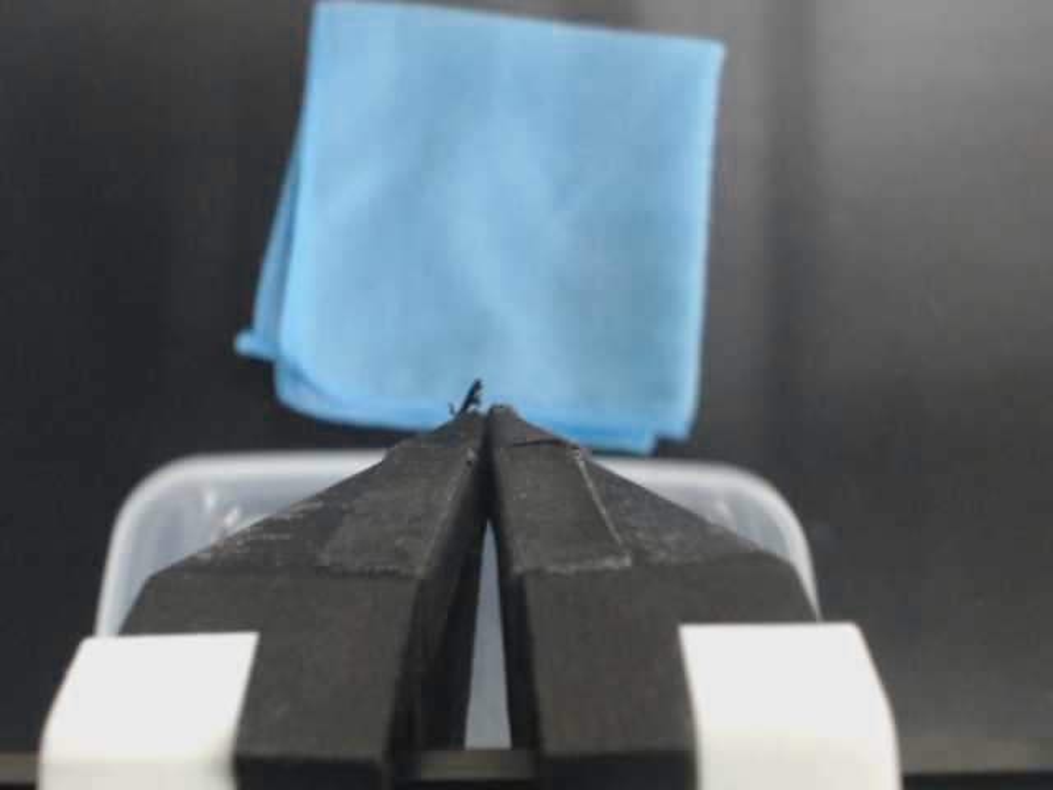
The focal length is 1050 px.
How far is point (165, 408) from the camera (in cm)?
35.4
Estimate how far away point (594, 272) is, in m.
0.36
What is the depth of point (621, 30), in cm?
38.2
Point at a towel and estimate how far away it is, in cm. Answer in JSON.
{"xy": [496, 216], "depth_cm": 35.9}
